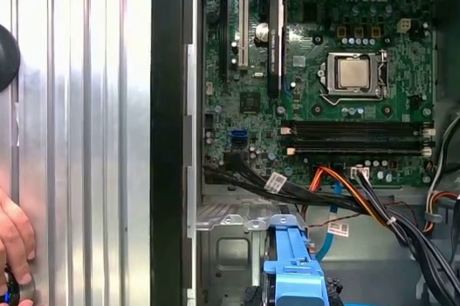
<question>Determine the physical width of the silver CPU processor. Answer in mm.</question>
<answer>47</answer>
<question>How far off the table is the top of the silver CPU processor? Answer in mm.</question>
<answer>20</answer>
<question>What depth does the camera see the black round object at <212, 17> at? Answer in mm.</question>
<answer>363</answer>
